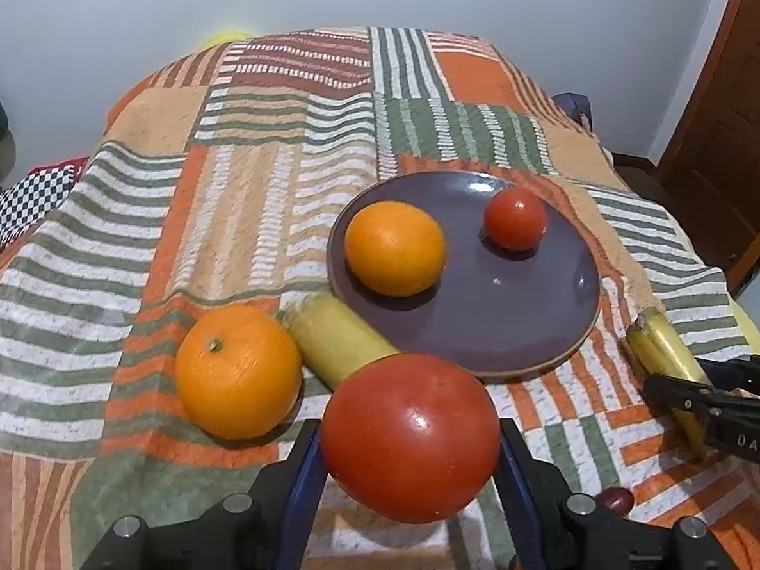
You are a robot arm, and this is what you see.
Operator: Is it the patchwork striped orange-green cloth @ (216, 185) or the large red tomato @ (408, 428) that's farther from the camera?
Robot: Of the pair the patchwork striped orange-green cloth @ (216, 185) and the large red tomato @ (408, 428), the one farther out is the patchwork striped orange-green cloth.
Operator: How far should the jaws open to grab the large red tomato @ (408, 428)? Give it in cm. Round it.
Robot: Measured across, the large red tomato @ (408, 428) comes to 4 cm.
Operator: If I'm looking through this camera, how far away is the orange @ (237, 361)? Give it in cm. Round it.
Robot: In camera coordinates, the orange @ (237, 361) has a depth of 16 cm.
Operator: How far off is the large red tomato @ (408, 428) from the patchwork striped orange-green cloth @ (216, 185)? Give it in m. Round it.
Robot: The distance from the patchwork striped orange-green cloth @ (216, 185) to the large red tomato @ (408, 428) is 0.31 m.
